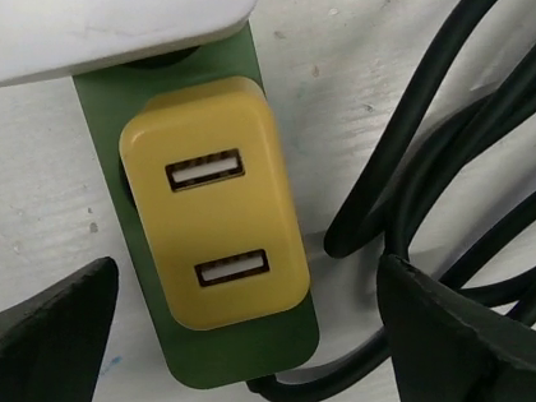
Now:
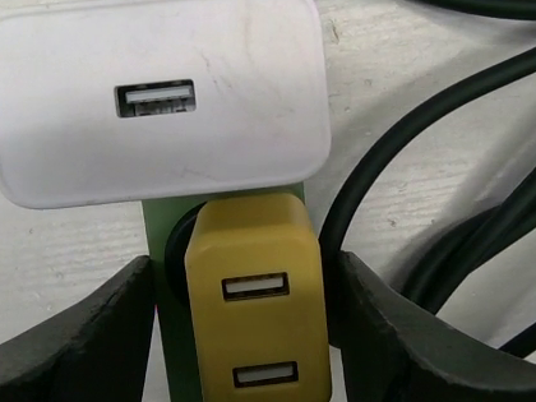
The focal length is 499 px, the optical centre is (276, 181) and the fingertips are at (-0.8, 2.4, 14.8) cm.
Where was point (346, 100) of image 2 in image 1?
out of view
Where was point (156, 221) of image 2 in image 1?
[100, 129]
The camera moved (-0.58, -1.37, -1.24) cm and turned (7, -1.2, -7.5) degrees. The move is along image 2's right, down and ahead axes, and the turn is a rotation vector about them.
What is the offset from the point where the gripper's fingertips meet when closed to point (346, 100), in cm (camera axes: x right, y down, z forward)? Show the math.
Match in image 1: out of view, so can't triangulate
Estimated depth ≈ 16.3 cm
Right of the camera = (x − centre x) × depth ÷ focal length = (346 − 276) × 16.3 ÷ 499 = 2.3 cm
Down from the camera = (y − centre y) × depth ÷ focal length = (100 − 181) × 16.3 ÷ 499 = -2.6 cm
Offset = (right, down, depth) − fingertips = (2.3, -2.6, 16.3) − (-0.8, 2.4, 14.8) = (3.1, -5.0, 1.5) cm
Would the fingertips close on that exact spot? no
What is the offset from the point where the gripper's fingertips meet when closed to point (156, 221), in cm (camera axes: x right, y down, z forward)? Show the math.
Match in image 1: (100, 129)
Lens distortion: small
With the camera's turn undone = (100, 129) rotated by (-7, 1.2, 7.5) degrees = (117, 169)
Disparity in y = 169 − 221 = -52 px
Pixels from centre = 169 − 181 = -12 px
Depth = (focal length × move down − pixels from centre × move ahead) ÷ disparity = (499 × (-1.37) − (-12) × (-1.24)) ÷ (-52) = (-683.63 − 14.88) ÷ (-52) = -698.51 ÷ (-52) = 13.4 cm
Right of the camera = (x − centre x) × depth ÷ focal length = (156 − 276) × 13.4 ÷ 499 = -3.2 cm
Down from the camera = (y − centre y) × depth ÷ focal length = (221 − 181) × 13.4 ÷ 499 = 1.1 cm
Offset = (right, down, depth) − fingertips = (-3.2, 1.1, 13.4) − (-0.8, 2.4, 14.8) = (-2.4, -1.3, -1.4) cm
Would the fingertips close on that exact spot? no
